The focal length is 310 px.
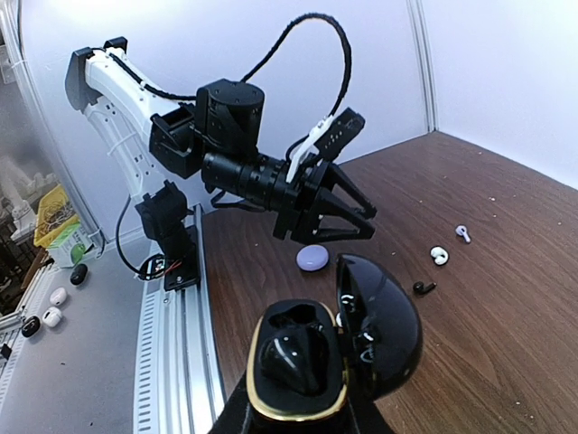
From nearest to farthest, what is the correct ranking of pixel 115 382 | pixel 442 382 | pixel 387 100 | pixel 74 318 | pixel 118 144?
pixel 442 382 < pixel 115 382 < pixel 118 144 < pixel 74 318 < pixel 387 100

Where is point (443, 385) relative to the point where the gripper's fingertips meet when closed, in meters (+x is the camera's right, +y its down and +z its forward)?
(0.154, 0.121, 0.164)

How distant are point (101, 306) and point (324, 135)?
52.1cm

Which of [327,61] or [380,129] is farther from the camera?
[380,129]

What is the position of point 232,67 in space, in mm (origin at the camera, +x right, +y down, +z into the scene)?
(-140, -339, 640)

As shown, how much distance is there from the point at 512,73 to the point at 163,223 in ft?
2.551

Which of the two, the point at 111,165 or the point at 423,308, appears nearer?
the point at 423,308

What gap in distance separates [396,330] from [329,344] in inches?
0.91

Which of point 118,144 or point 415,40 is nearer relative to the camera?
point 118,144

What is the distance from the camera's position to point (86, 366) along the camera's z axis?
371 millimetres

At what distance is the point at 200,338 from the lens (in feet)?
1.289

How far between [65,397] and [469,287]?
2.005ft

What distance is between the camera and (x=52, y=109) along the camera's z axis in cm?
53.8

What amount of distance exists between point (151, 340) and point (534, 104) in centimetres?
84.6

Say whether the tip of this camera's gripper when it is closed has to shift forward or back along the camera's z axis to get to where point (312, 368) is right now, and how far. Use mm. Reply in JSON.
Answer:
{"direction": "back", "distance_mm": 21}

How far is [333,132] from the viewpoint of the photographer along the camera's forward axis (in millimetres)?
278

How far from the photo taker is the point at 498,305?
31.2cm

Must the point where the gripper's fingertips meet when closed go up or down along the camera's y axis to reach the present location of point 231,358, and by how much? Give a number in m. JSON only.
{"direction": "down", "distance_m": 0.127}

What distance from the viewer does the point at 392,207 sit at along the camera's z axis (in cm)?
54.9

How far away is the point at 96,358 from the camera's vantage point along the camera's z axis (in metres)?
0.385

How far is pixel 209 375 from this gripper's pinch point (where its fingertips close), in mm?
304

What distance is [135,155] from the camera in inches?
17.77

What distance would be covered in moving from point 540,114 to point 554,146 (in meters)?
0.075

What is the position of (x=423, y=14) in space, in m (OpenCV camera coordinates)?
(0.365, -0.561, 0.681)

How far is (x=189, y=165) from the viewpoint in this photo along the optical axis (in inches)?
13.25

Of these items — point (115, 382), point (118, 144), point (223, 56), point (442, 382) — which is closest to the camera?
point (442, 382)

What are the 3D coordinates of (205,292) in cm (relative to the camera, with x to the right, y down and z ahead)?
(-14.3, 12.6, 47.6)
